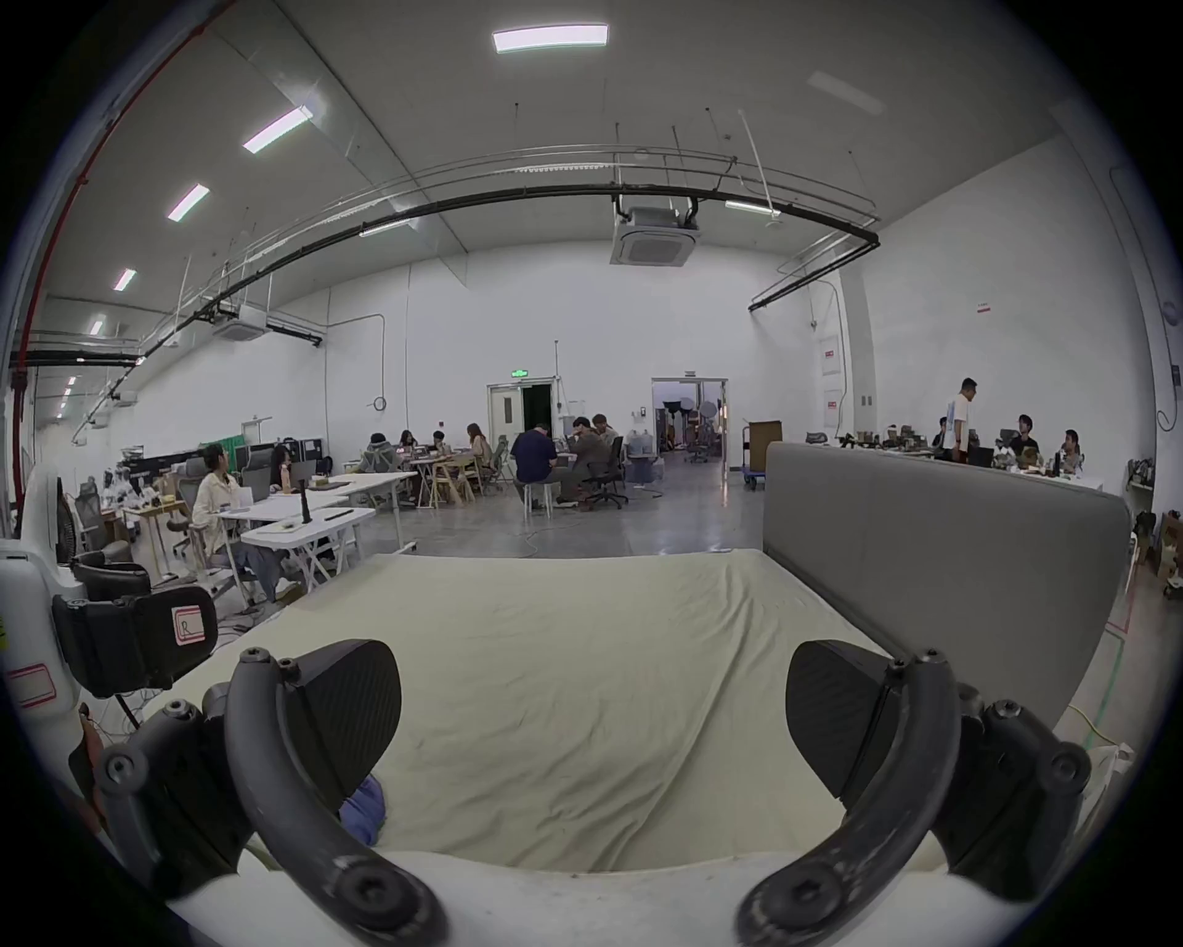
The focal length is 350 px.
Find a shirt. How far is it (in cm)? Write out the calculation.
Pixel: (532, 452)
Opposite edges: (528, 430), (540, 481)
Span in pixels = √((540 - 528)² + (481 - 430)²) = 52 px
True span ≈ 62.5 cm
Depth = focal length · true span / span in pixels = 350 · 62.5 / 52 = 420.7 cm
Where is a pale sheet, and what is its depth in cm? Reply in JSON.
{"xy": [593, 711], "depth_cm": 64.7}
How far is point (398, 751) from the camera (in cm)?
48.2
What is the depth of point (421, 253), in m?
6.368
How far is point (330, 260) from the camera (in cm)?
553.2
